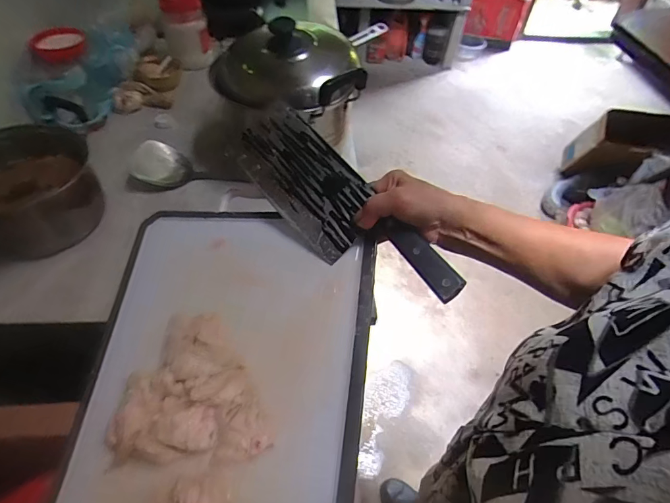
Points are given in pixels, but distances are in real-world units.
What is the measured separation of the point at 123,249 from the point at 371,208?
436 millimetres

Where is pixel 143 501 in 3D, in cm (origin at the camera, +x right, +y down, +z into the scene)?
(-17.6, 22.9, 37.2)

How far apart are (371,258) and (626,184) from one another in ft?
5.010

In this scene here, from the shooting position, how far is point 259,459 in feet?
1.178

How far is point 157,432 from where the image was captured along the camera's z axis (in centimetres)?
38.2

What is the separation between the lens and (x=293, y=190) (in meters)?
0.454

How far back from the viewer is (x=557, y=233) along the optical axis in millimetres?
390

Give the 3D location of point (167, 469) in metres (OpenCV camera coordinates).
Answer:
(-0.156, 0.203, 0.378)

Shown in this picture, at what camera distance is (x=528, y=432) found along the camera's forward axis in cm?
22.3

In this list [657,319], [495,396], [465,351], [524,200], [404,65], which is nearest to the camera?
[657,319]

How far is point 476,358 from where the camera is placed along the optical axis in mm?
1362

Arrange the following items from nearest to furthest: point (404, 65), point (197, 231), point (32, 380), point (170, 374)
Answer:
point (170, 374)
point (197, 231)
point (32, 380)
point (404, 65)

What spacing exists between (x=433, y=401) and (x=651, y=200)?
1.014m

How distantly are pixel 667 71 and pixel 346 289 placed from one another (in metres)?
1.430

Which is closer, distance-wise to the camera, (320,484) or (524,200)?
(320,484)

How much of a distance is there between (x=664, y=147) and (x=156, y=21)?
1830mm

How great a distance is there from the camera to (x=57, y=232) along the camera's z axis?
0.590 meters

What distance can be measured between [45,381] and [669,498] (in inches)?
25.83

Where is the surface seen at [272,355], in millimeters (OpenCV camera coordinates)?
(-63, 104, 406)

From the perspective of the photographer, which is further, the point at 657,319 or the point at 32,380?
the point at 32,380

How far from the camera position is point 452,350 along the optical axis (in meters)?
1.352

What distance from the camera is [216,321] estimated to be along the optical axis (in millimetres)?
432

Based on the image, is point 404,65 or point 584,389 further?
point 404,65
